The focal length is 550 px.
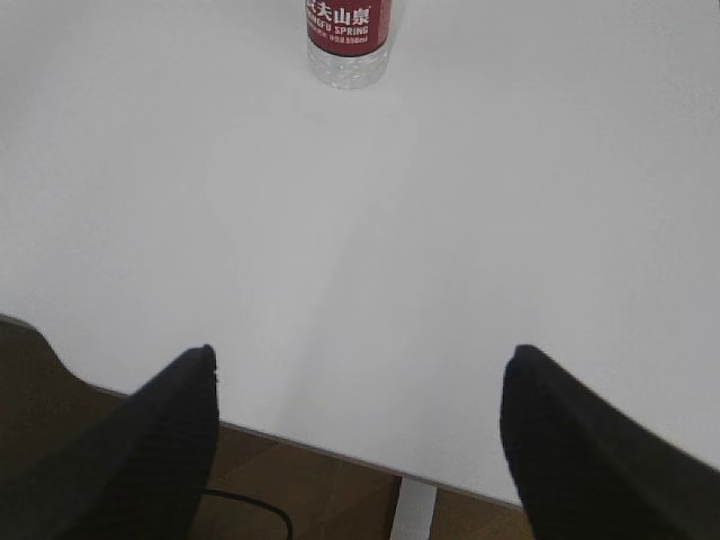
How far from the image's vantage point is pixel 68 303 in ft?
1.096

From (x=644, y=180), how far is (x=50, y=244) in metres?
0.402

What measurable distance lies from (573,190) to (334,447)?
0.777 ft

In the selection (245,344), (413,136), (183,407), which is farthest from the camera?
(413,136)

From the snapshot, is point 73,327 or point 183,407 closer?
point 183,407

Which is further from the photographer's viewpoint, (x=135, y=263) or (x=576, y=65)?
(x=576, y=65)

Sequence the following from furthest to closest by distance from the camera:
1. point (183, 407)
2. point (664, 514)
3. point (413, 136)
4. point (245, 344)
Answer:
1. point (413, 136)
2. point (245, 344)
3. point (183, 407)
4. point (664, 514)

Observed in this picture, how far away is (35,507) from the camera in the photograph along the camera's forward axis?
0.065m

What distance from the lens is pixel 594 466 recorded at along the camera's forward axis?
0.080 metres

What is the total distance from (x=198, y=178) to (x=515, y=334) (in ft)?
0.766

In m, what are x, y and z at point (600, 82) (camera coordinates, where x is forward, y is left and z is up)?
(0.441, -0.188, 0.132)

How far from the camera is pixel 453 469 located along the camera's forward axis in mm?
296

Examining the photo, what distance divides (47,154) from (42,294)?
0.355ft

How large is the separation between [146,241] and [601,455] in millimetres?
328

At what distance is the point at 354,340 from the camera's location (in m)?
0.329

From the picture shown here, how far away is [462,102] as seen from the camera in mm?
425

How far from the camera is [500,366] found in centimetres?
32.5

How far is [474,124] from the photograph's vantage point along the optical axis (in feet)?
1.361

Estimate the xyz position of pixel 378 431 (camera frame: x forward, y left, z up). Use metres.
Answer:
(0.304, -0.009, -0.100)

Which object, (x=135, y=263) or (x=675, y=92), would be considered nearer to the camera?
(x=135, y=263)

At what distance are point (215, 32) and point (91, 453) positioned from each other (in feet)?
1.427

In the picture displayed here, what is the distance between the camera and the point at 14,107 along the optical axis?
0.405 metres

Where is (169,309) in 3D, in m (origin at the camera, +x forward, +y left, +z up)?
(0.334, 0.116, -0.036)
